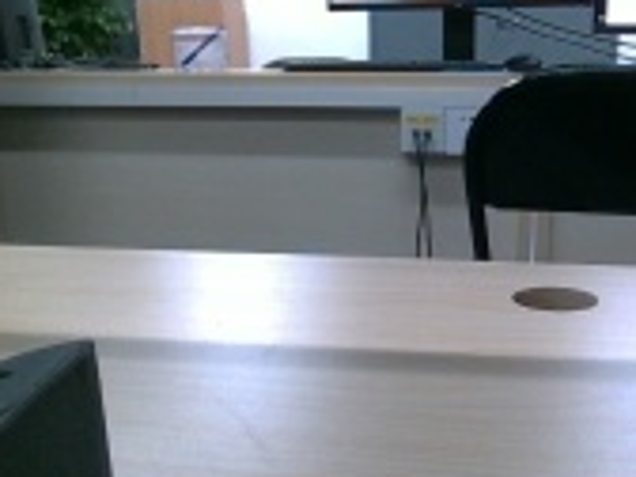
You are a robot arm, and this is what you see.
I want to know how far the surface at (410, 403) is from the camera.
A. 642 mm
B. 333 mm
B
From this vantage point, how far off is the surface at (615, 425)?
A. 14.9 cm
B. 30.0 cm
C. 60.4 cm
B
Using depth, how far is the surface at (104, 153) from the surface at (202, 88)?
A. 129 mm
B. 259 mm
B
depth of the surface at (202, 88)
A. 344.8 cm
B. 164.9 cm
B
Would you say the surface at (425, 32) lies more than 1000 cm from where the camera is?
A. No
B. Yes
A
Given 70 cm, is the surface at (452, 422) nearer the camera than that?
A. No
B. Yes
B
